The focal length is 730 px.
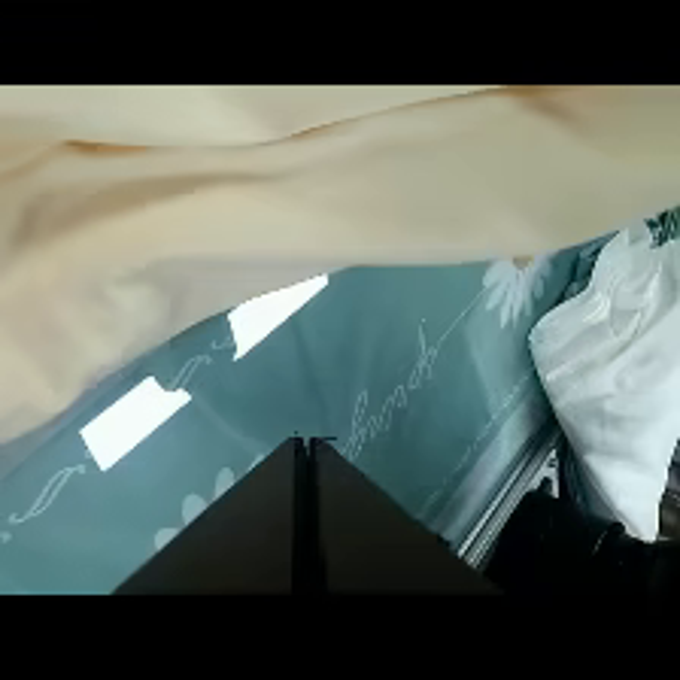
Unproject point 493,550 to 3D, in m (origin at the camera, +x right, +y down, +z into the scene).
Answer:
(0.140, 0.158, 0.579)

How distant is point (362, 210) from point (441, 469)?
22.4 cm

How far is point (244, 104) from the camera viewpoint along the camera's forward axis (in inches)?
12.01

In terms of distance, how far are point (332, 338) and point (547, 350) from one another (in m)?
0.26

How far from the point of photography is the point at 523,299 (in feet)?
1.82

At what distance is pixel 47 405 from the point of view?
0.27 metres

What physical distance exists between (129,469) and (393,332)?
0.616 feet

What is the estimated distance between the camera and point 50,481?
275 millimetres

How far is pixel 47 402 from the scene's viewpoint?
0.27 m

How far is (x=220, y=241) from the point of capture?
31.2 centimetres

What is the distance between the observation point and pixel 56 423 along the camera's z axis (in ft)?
0.89

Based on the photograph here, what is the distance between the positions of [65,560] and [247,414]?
0.344ft

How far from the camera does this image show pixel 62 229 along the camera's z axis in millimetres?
256

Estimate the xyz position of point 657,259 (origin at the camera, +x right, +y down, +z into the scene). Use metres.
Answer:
(0.284, -0.077, 0.607)

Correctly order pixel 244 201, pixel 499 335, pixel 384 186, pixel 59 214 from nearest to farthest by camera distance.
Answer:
pixel 59 214 < pixel 244 201 < pixel 384 186 < pixel 499 335

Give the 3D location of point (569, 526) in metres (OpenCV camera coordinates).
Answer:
(0.196, 0.136, 0.566)

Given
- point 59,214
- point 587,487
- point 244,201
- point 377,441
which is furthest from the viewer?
point 587,487

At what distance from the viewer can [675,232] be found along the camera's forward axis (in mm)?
626

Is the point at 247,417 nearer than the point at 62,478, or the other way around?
the point at 62,478

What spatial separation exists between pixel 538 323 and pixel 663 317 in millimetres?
109

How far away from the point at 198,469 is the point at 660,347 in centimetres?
42.6

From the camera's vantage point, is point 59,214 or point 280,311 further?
point 280,311

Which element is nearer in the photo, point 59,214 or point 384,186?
point 59,214
